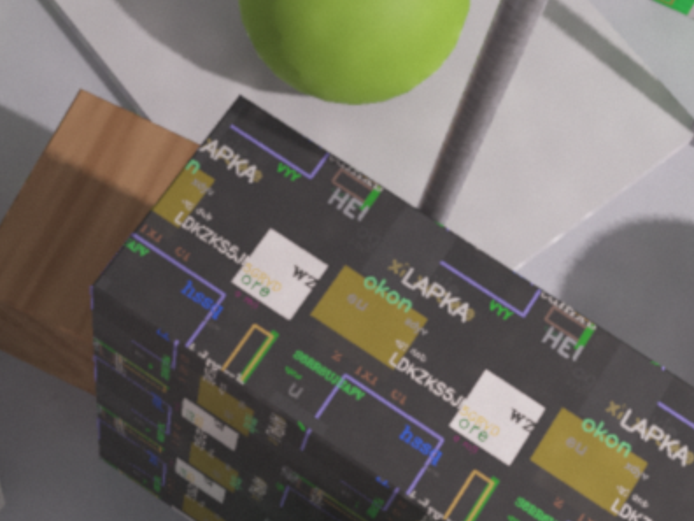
[request] What's the distance to the box at pixel (x=463, y=428) from the camera position (millimeters)?
[reply] About 395 mm.
[request] What's the distance to the spot at pixel (x=9, y=293) from the camera position (millimeters)?
[reply] About 502 mm.
[request] What's the distance to the spot at pixel (x=458, y=479) from the camera position (millimeters)?
[reply] About 390 mm.
[request] What's the distance to the spot at pixel (x=311, y=495) from the camera position (millimeters)?
[reply] About 433 mm.
[request] What's the distance to the spot at pixel (x=589, y=49) from the camera position (millimeters)?
[reply] About 605 mm.
[request] What's the distance to the spot at pixel (x=556, y=383) from the camera position (millimeters)?
[reply] About 401 mm.
[request] How far do you reckon the spot at pixel (x=556, y=383) is from the box at pixel (x=463, y=428) (millimeters)?
[reply] approx 24 mm
